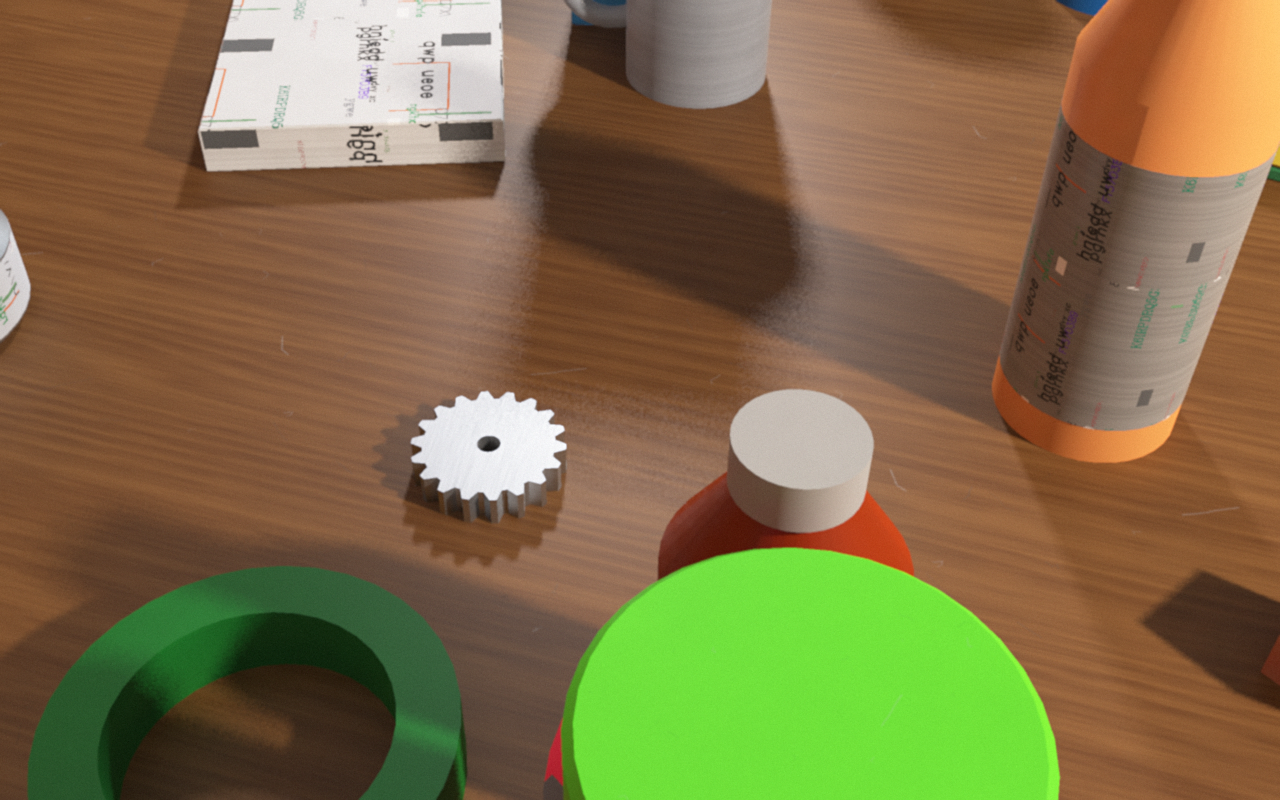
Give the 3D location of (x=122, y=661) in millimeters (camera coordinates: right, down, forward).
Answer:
(-140, 71, 382)

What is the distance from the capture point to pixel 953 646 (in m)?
0.241

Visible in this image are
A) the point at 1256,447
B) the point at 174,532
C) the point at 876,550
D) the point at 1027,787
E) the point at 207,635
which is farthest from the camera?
the point at 1256,447

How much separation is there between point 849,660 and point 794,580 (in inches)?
0.75

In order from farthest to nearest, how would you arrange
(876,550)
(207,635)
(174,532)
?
1. (174,532)
2. (207,635)
3. (876,550)

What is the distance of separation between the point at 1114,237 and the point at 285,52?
1.252ft

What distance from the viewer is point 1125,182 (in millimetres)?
407

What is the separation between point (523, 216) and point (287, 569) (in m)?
0.218

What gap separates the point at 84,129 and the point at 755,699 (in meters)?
0.498

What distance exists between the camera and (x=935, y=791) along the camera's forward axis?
0.220m

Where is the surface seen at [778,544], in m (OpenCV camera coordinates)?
(0.029, 0.030, 0.297)

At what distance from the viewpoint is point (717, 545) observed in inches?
12.00

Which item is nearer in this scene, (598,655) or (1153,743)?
(598,655)

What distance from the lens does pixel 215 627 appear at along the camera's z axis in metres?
0.393

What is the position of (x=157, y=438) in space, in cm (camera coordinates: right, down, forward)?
(-16.4, 1.3, 47.9)

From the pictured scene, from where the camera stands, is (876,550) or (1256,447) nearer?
(876,550)

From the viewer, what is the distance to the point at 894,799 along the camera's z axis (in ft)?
0.719

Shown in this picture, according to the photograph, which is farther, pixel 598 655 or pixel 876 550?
pixel 876 550

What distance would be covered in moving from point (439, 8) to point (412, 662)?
38.0 cm

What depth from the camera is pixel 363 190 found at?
1.932 ft

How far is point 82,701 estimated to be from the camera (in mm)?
372

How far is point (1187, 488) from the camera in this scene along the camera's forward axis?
46.9cm

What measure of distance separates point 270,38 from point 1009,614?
0.418 m
